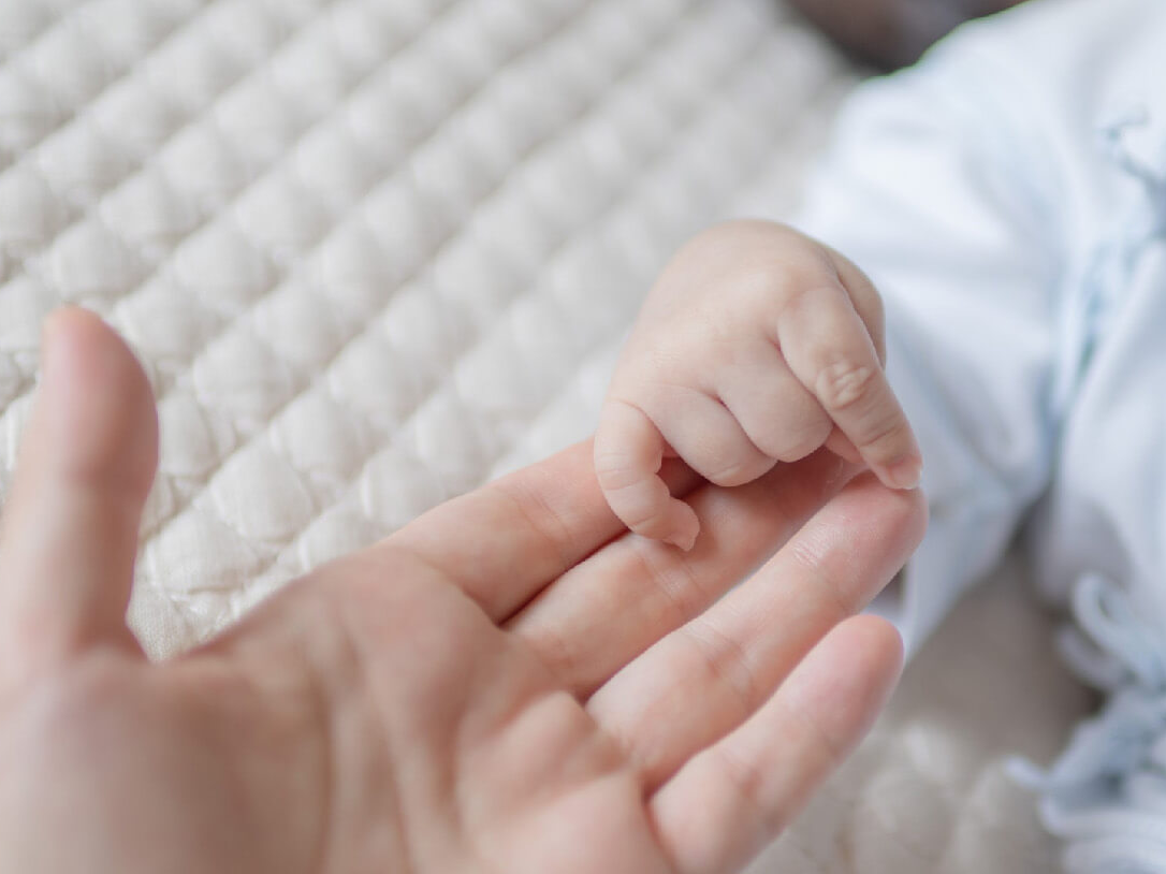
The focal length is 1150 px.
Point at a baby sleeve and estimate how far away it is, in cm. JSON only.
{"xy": [951, 304], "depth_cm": 21.8}
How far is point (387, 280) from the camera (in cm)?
21.3
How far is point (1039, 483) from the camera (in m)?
0.22
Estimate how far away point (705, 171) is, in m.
0.26
